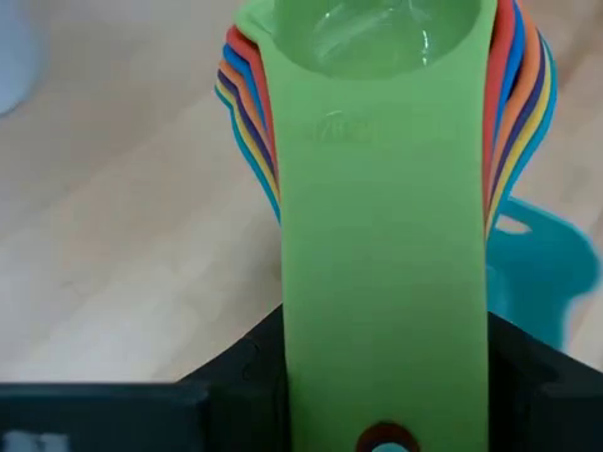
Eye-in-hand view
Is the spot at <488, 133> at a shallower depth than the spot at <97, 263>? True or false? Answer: True
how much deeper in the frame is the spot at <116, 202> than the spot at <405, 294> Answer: About 0.153 meters
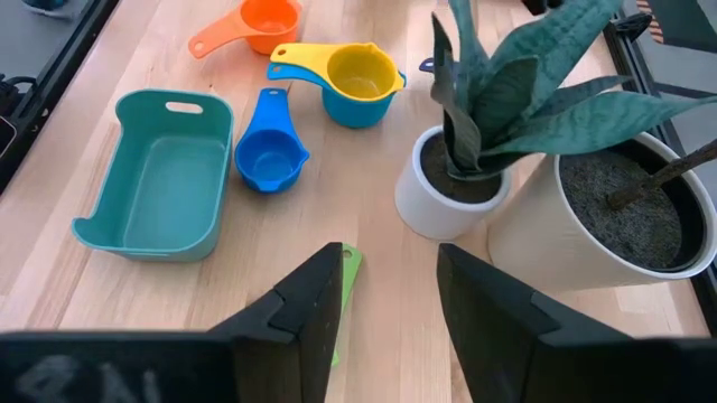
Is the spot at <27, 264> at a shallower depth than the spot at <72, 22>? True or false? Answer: True
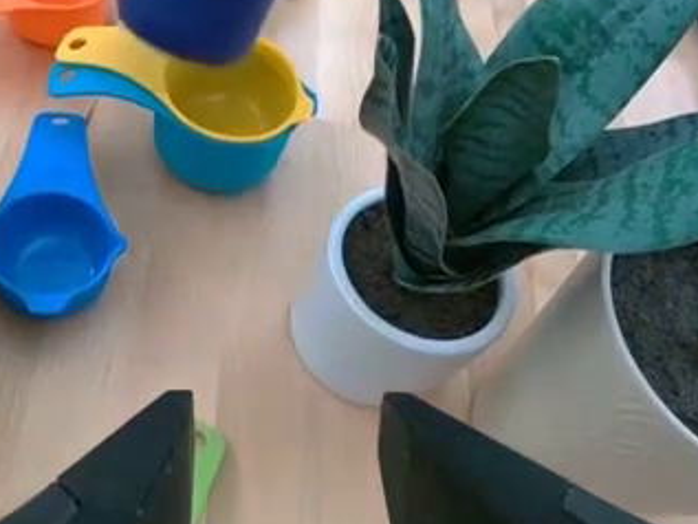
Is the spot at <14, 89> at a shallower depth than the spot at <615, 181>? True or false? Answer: False
